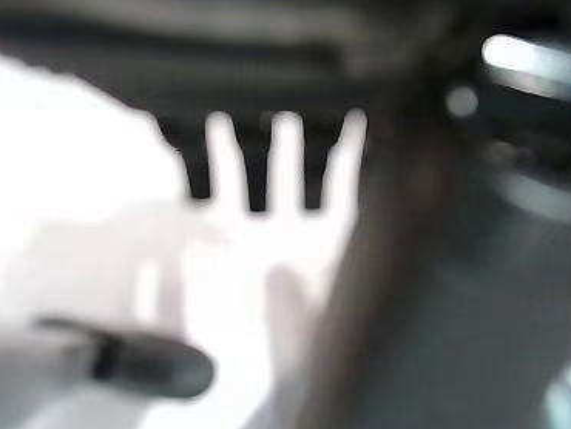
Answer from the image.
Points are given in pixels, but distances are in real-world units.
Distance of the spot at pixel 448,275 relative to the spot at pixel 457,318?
0.036 m
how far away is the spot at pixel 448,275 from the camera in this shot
0.065 m
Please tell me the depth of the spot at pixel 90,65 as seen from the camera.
0.063 m
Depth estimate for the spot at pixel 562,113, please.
0.058 m
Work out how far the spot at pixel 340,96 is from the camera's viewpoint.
0.065 m
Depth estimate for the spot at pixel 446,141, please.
0.062 m
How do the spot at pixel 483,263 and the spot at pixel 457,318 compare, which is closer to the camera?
the spot at pixel 483,263
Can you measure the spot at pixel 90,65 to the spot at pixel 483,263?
0.058 m
